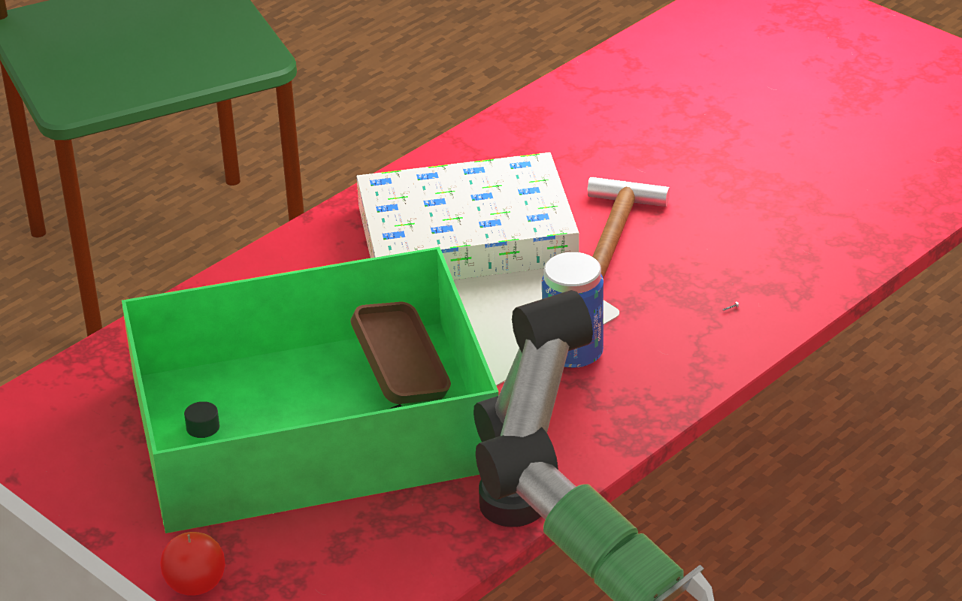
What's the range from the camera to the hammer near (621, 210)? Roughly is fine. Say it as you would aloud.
Ten feet.
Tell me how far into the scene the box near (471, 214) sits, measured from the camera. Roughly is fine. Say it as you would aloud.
Ten feet.
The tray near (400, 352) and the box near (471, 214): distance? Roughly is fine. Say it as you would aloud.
One foot.
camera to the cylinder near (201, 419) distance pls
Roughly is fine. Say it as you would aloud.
Nine feet.
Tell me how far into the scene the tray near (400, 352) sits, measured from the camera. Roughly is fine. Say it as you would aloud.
Nine feet.
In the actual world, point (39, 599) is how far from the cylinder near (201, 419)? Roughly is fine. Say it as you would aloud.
One foot.
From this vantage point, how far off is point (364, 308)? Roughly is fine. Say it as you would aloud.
Nine feet.
